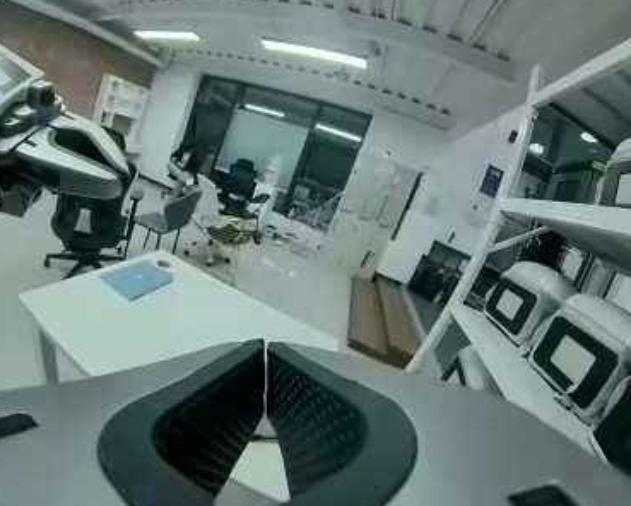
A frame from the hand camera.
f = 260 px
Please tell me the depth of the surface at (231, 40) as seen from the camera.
10.0 ft
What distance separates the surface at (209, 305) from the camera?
2.6 ft
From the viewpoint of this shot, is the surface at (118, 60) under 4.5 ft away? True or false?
false
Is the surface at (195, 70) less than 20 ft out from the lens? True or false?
true
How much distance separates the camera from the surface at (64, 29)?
6.0 ft
